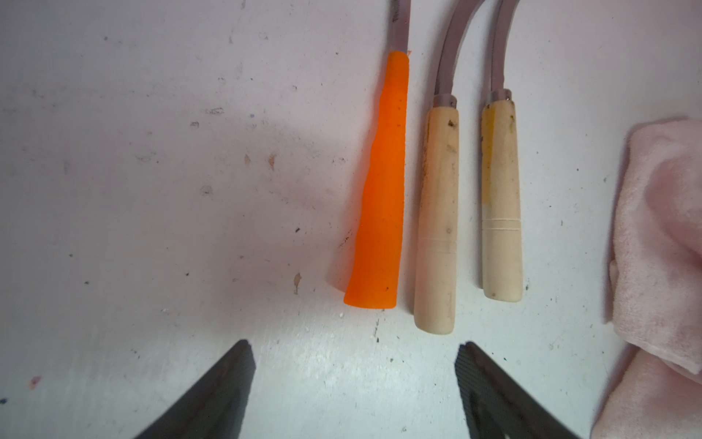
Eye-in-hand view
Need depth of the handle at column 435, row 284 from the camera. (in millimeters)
142 millimeters.
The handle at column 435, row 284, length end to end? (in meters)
0.126 meters.
